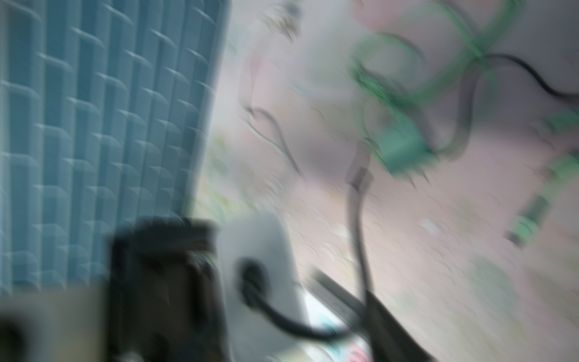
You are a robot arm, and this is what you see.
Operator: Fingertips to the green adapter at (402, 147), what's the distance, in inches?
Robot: Approximately 7.0 in
